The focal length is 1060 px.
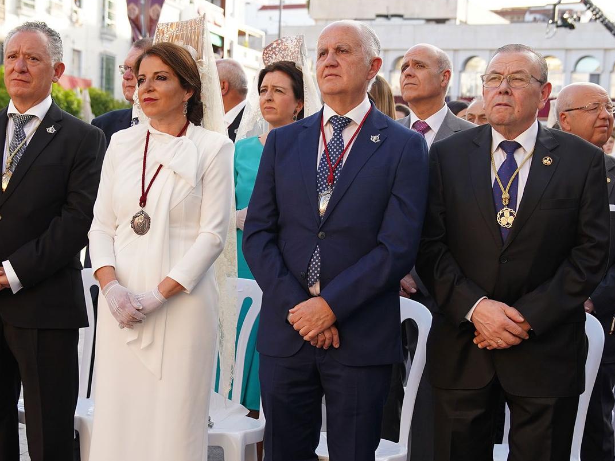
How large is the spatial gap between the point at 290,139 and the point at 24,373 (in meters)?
1.36

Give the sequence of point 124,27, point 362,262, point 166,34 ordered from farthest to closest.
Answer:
1. point 124,27
2. point 166,34
3. point 362,262

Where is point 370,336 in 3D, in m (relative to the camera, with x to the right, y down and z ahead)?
(0.21, 0.36, 3.54)

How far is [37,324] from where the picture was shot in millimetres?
3959

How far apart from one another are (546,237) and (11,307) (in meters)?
1.97

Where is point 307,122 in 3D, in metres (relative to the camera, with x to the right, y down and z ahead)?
(0.00, -0.38, 3.79)

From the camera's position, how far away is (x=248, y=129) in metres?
5.89

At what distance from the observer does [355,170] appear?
3606 mm

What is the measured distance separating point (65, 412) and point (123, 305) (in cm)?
66

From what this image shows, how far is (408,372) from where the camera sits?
4.65 metres

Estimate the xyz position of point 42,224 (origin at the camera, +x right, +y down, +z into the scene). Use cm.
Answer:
(-102, -2, 404)

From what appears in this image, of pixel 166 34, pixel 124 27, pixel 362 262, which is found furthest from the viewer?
pixel 124 27

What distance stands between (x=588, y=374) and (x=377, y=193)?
110cm

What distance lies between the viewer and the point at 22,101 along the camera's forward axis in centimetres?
407

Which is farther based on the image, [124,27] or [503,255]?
[124,27]

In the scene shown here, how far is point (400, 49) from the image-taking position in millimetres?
66513

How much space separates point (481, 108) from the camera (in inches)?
236

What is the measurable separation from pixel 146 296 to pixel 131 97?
2.11m

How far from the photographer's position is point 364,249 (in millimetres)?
3582

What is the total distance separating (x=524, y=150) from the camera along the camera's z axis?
11.9 ft

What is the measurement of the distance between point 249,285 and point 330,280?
3.52 ft

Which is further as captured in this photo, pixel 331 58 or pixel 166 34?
pixel 166 34

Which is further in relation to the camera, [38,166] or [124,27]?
[124,27]
